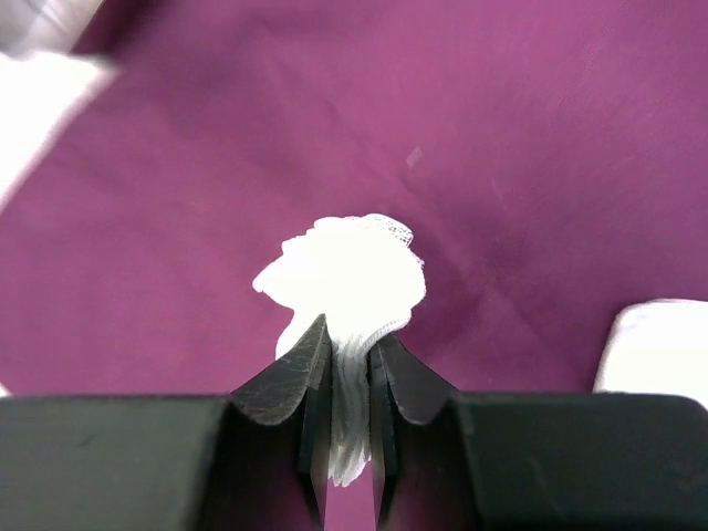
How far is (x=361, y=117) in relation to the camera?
0.575 feet

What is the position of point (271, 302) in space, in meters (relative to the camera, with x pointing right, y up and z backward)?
(-0.039, -0.019, -0.210)

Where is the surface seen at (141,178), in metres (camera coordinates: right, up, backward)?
(-0.104, 0.042, -0.213)

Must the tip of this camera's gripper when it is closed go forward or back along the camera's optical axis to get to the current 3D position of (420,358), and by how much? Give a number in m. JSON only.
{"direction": "forward", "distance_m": 0.046}

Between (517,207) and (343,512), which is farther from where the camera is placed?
(343,512)

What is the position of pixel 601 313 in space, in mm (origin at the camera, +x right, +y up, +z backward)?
(98, -19, -169)

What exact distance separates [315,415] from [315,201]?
12.0 cm

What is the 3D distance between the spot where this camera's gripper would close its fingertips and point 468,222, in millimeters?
66

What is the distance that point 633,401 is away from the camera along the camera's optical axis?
3.3 cm

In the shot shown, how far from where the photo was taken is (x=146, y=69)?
0.641 feet

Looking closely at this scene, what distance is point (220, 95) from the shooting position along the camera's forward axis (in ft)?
0.621

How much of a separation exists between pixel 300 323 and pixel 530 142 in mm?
107

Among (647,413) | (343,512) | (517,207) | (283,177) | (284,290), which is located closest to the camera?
(647,413)

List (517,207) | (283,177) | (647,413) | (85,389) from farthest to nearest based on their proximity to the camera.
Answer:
(85,389) → (283,177) → (517,207) → (647,413)

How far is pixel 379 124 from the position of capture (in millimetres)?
174

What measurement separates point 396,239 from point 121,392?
8.22 inches

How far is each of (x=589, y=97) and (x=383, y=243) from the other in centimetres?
9.1

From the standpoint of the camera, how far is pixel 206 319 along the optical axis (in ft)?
0.736

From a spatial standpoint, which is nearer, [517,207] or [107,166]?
[517,207]

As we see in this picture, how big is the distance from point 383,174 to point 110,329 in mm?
181

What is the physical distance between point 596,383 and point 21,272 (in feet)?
1.010

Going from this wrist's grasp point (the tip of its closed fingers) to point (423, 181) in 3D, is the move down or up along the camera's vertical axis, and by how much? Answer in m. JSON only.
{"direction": "up", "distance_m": 0.052}

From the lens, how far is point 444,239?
17.9cm

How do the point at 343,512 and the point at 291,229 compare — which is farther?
the point at 343,512

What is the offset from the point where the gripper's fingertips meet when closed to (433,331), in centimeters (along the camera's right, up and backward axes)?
(3.8, -1.1, -4.1)

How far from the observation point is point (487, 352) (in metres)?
0.186

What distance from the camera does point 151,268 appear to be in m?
0.226
